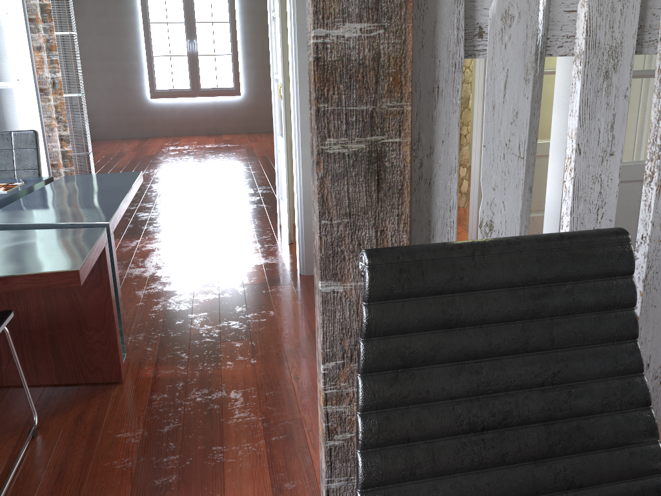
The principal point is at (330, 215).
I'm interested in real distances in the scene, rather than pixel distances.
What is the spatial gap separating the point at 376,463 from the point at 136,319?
244cm

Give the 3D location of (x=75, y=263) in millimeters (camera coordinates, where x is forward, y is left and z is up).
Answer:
(1861, 829, -153)

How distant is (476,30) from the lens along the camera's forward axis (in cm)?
109

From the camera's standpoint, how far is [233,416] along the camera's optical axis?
214 centimetres

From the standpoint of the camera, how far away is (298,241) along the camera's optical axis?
3487mm

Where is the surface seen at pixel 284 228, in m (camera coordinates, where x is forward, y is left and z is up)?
(4.35, 0.35, -0.09)

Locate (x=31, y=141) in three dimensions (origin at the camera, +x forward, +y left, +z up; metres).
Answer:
(3.38, 1.76, 0.44)

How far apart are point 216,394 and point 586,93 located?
1.78m

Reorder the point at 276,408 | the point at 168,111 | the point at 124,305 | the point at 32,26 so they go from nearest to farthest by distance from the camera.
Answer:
the point at 276,408, the point at 124,305, the point at 32,26, the point at 168,111

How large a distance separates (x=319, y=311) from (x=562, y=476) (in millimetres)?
494

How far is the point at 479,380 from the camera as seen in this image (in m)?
0.83

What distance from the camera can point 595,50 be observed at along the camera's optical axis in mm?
1124

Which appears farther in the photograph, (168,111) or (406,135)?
(168,111)

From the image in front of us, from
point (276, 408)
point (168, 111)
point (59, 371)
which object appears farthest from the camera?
point (168, 111)

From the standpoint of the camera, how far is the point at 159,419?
7.00 feet

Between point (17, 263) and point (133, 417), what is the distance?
0.72 metres

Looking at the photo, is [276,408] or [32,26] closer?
[276,408]

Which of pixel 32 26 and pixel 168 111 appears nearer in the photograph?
pixel 32 26

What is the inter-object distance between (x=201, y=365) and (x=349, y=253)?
1.65 meters

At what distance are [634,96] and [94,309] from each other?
11.6ft

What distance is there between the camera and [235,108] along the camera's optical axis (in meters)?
10.5

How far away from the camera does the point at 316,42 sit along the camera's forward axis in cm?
97

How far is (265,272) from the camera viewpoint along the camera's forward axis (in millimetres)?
3599
